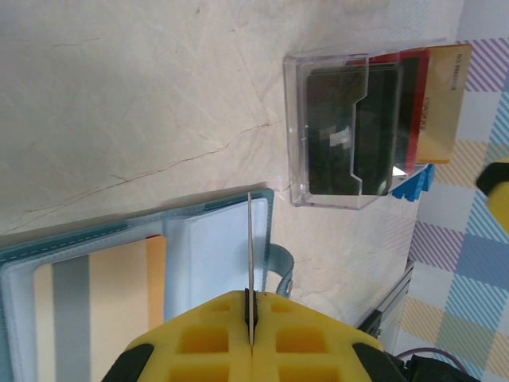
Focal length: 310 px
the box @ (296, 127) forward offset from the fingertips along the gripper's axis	5.7 in.
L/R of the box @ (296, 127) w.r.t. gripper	Right.
